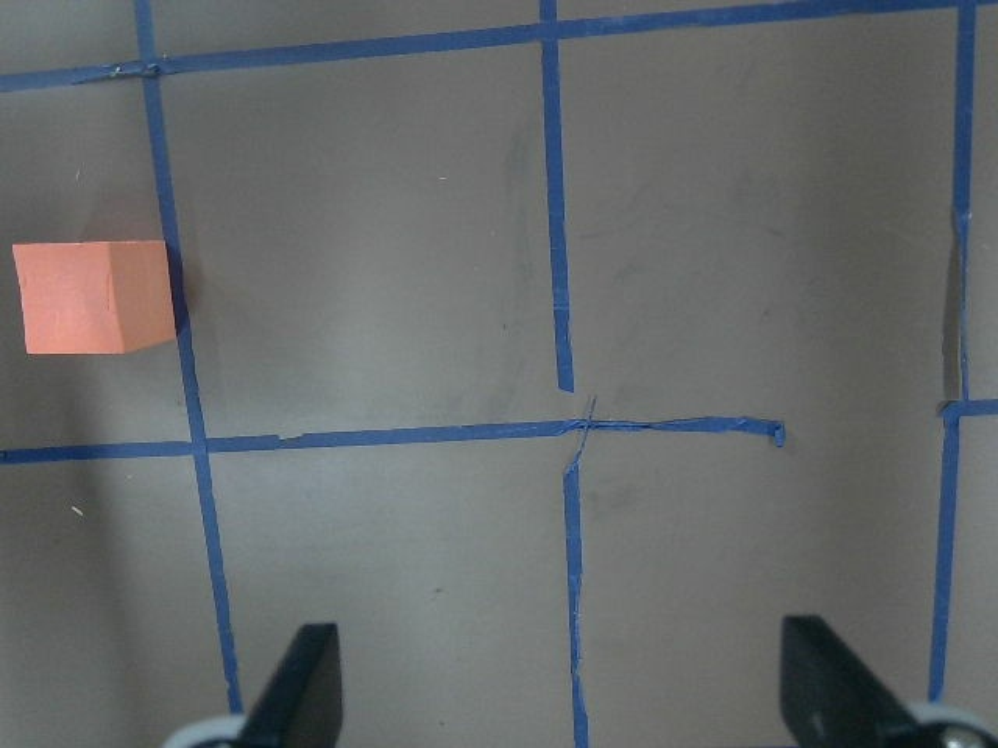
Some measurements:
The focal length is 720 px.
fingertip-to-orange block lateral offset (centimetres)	left by 24.1
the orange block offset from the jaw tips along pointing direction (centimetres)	24.9
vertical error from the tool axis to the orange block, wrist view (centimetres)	up by 7.6
